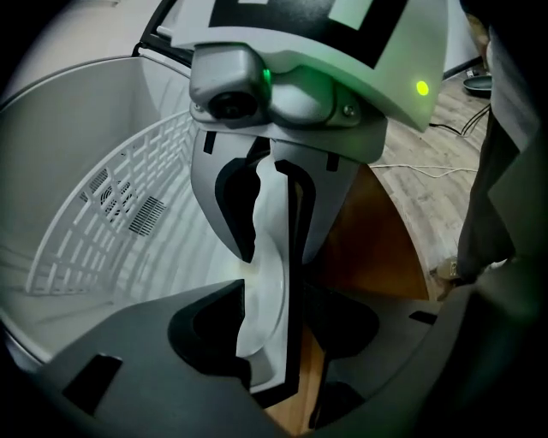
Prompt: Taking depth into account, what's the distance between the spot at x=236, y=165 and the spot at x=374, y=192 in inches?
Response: 6.8 inches.

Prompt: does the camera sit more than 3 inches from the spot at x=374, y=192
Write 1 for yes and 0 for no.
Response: 1

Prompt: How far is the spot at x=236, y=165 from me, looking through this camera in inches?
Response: 3.6 inches.

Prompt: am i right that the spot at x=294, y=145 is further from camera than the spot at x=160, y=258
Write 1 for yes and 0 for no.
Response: 0

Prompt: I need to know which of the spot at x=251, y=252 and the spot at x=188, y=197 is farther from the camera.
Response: The spot at x=188, y=197.

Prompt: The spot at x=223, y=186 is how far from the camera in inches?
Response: 3.9 inches.

